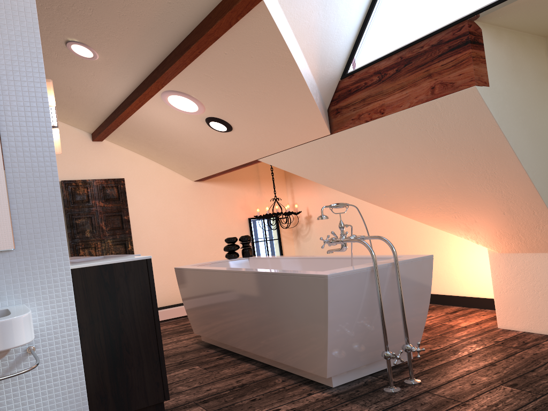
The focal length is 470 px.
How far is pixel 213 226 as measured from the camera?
19.1 ft

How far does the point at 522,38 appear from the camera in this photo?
2850 mm

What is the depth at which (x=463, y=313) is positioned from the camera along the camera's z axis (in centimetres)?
405

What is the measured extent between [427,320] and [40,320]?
3125 mm

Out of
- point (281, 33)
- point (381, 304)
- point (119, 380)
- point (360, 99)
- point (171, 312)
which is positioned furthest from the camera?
point (171, 312)

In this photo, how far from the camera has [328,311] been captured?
7.80ft

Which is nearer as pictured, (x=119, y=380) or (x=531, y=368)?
(x=119, y=380)

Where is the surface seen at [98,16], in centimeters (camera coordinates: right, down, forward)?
(-108, -128, 293)

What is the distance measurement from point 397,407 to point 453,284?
2.39 metres

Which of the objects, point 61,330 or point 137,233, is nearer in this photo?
point 61,330

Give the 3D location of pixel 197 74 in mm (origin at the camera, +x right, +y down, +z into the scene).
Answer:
(-532, -1049, 3307)

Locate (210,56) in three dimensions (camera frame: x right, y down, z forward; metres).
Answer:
(-0.41, -1.08, 3.06)

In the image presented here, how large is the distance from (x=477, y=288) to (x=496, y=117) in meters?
2.02

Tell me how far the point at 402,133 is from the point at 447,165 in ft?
1.16

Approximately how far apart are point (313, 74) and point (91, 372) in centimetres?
231

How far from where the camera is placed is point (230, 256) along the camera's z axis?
14.2 feet

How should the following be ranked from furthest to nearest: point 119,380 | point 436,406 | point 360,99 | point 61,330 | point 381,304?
point 360,99 > point 381,304 > point 436,406 > point 119,380 > point 61,330

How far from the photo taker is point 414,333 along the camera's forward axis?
111 inches

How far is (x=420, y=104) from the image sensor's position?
2857 millimetres

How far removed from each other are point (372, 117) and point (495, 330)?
1.76m

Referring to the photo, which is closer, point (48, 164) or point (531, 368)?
point (48, 164)

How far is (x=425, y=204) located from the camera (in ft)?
11.4

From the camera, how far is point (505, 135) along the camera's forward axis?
2653 mm
